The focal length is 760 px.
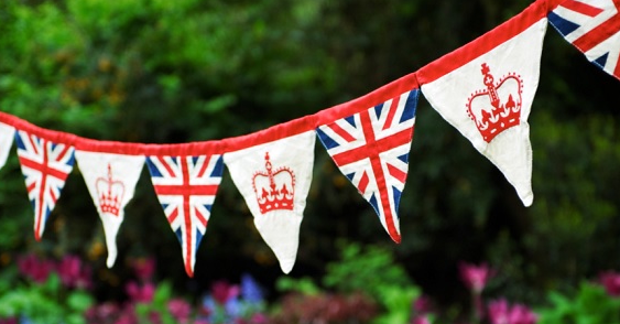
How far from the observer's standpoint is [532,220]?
454 centimetres

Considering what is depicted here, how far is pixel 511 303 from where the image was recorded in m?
4.64

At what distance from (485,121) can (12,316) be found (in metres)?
2.85

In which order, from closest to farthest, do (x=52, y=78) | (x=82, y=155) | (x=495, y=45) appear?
(x=495, y=45) < (x=82, y=155) < (x=52, y=78)

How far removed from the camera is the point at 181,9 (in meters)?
5.77

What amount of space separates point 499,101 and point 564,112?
11.6ft

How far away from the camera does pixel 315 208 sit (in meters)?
5.77

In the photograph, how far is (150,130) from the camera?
17.9 ft

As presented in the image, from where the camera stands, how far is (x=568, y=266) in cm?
424

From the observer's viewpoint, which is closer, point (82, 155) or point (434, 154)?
point (82, 155)

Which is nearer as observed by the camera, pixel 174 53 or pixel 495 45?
pixel 495 45

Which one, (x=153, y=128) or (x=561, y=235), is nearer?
(x=561, y=235)

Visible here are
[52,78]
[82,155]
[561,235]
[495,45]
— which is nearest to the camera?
[495,45]

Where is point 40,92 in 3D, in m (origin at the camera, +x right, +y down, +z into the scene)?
(-1.71, -0.44, 4.90)

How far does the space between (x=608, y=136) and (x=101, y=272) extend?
3.50m

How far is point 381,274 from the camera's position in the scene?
4.83 metres

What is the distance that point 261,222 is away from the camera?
2.13m

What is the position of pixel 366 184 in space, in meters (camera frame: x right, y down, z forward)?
(0.14, 0.06, 1.96)

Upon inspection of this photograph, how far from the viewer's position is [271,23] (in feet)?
21.3

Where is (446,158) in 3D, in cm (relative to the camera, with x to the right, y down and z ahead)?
(95, -3, 531)

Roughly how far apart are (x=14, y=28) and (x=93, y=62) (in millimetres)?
543

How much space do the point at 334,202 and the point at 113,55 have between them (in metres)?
1.89

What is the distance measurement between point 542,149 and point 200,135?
92.2 inches
